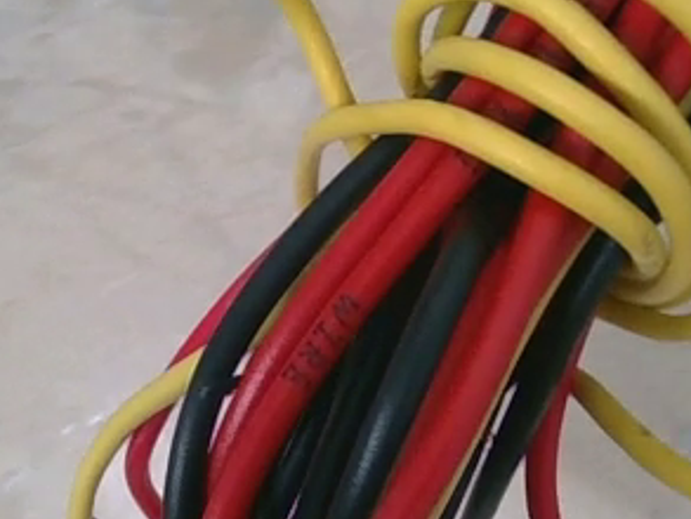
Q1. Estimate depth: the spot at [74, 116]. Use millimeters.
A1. Maybe 276 mm.

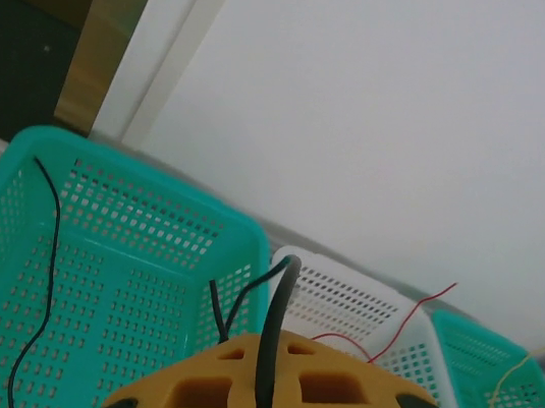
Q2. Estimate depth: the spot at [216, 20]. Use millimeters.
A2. Maybe 401 mm.

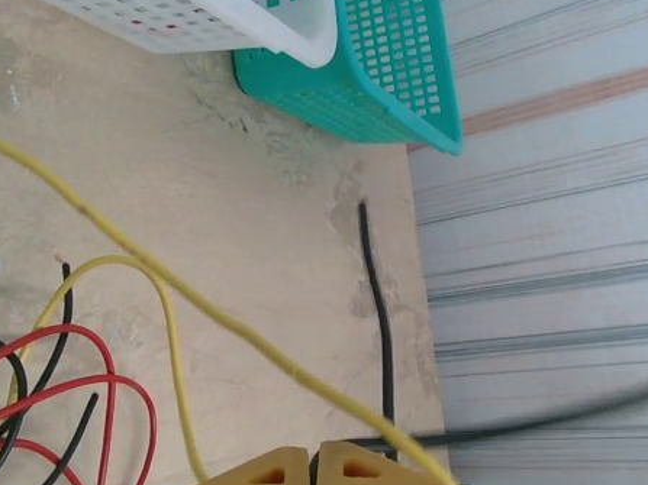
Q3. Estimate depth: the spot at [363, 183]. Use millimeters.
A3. Maybe 596 mm.

